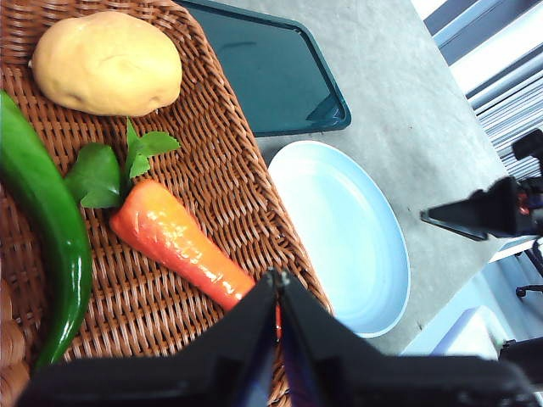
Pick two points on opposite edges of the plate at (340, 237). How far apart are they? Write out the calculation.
True size ≈ 20.2 cm
Edge pixels: (308, 141), (393, 327)
Size in the image = √((393 - 308)² + (327 - 141)²) = 205 px
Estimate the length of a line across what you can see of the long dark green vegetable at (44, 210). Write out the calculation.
True size ≈ 12.1 cm
Edge pixels: (29, 123), (69, 345)
Size in the image = √((69 - 29)² + (345 - 123)²) = 226 px
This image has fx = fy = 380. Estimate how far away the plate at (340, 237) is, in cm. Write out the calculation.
Distance = focal length · true size / size in the image = 380 · 20.2 / 205 = 37.4 cm
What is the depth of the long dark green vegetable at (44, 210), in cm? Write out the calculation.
Distance = focal length · true size / size in the image = 380 · 12.1 / 226 = 20.3 cm
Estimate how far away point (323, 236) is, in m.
0.389
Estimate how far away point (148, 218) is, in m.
0.224
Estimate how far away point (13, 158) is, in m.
0.200
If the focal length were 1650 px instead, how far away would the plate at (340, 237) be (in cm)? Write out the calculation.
Distance = focal length · true size / size in the image = 1650 · 20.2 / 205 = 162.6 cm
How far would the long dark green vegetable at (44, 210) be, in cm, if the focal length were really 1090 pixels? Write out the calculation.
Distance = focal length · true size / size in the image = 1090 · 12.1 / 226 = 58.4 cm
